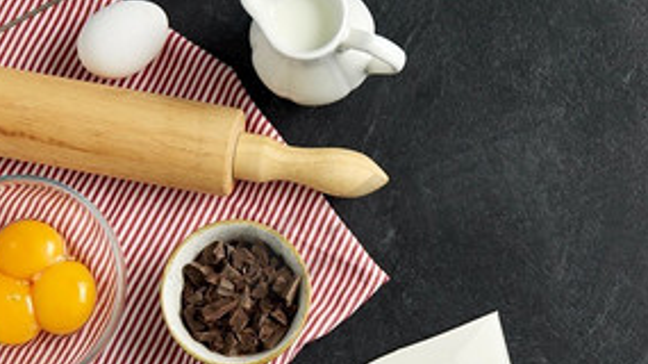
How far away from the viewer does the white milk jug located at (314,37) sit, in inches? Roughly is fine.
39 inches
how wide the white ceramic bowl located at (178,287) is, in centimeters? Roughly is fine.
9 centimeters
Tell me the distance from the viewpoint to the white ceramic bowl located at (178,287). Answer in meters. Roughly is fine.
1.03 meters
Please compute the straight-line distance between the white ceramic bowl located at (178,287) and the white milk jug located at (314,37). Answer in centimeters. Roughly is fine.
17 centimeters
